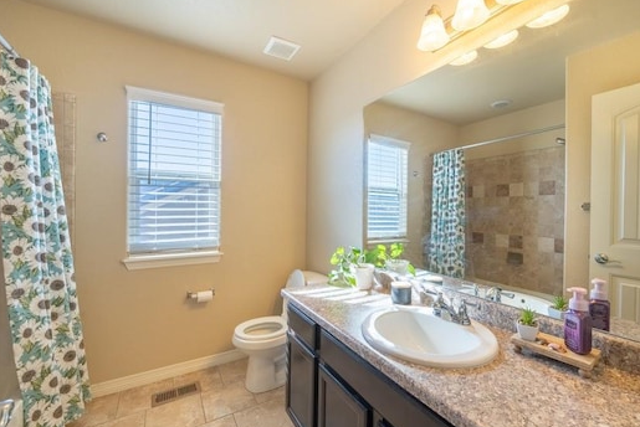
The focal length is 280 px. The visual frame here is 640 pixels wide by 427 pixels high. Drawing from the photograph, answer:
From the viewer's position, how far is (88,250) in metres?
1.93

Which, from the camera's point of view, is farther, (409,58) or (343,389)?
(409,58)

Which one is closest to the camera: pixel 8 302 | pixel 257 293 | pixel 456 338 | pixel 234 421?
pixel 456 338

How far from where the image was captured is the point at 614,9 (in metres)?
0.86

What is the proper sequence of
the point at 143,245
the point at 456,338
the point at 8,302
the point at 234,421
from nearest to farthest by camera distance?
the point at 456,338 → the point at 8,302 → the point at 234,421 → the point at 143,245

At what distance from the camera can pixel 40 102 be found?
158 cm

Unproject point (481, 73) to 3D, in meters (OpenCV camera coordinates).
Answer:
(0.73, -0.63, 1.23)

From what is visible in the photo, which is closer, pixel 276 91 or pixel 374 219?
pixel 374 219

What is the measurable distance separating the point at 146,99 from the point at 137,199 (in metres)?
0.70

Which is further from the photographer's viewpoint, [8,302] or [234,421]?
[234,421]

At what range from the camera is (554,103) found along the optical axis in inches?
38.9

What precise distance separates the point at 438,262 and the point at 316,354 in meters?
0.78

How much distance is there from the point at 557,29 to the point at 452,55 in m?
0.41

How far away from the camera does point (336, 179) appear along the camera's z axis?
2224 mm

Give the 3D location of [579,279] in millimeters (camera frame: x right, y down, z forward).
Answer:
(904, 229, 937)

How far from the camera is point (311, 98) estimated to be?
2.62 metres

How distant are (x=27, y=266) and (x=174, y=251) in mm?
806

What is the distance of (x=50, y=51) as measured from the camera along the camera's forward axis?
181cm

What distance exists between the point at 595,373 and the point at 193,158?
2431 mm

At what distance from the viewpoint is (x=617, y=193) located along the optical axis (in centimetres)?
85

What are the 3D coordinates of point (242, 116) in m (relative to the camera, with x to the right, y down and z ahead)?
(-0.62, -0.81, 2.37)

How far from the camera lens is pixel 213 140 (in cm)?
228

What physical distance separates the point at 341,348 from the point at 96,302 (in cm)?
177
